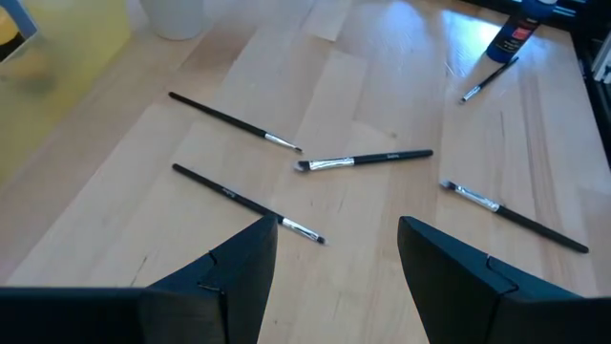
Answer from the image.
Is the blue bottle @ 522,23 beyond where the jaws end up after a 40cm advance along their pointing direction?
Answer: No.
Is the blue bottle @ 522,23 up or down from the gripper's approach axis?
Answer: up
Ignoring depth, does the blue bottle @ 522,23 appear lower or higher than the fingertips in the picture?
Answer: Higher.
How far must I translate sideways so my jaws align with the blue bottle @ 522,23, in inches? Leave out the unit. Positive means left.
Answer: -9.4
